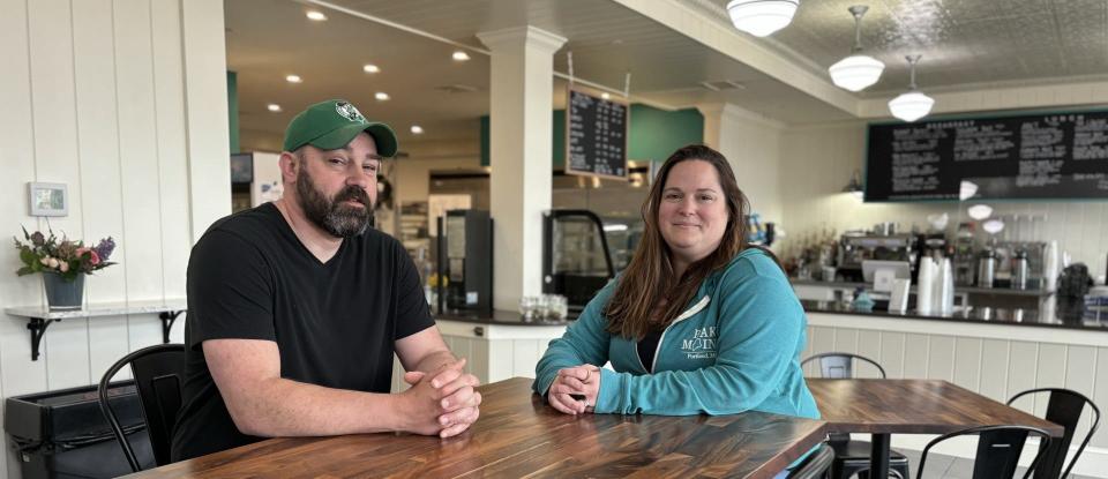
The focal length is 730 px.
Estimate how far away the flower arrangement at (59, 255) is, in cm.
264.1
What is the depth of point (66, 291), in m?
2.65
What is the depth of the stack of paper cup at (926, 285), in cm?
455.5
